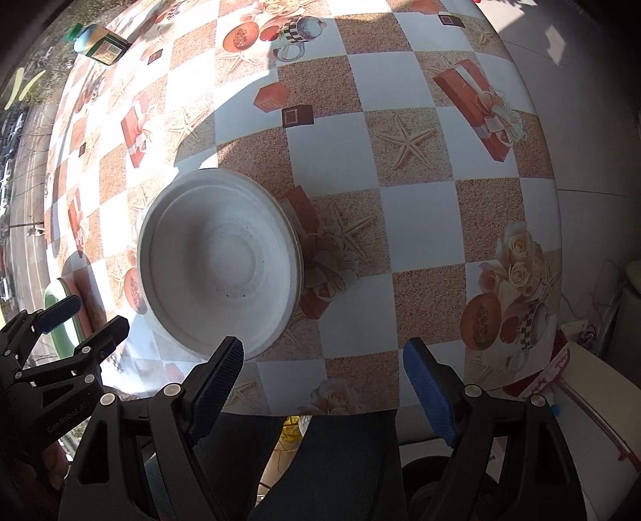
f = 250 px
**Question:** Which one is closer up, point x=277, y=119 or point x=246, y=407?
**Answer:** point x=277, y=119

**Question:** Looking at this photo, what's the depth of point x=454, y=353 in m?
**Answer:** 0.186 m

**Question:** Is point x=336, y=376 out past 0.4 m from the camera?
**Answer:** nope

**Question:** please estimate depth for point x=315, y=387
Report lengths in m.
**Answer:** 0.207 m

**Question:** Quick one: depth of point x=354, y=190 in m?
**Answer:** 0.176 m

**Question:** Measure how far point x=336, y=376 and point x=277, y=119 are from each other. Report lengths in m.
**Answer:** 0.222 m

